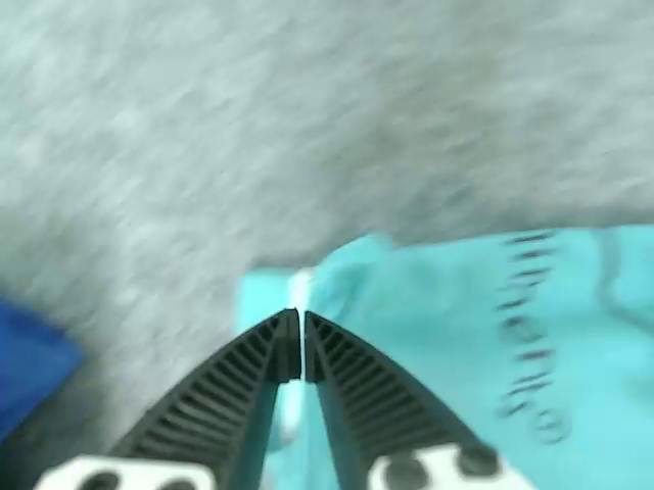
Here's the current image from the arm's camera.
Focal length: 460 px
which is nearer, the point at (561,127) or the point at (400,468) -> The point at (400,468)
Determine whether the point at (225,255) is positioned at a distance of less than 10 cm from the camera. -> No
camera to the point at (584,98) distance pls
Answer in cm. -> Approx. 16.4 cm
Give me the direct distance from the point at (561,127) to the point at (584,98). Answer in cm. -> Approx. 1.2 cm
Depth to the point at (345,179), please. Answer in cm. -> Approx. 16.5 cm
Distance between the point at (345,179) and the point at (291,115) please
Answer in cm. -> Approx. 2.9 cm
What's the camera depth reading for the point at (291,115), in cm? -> Approx. 16.1 cm
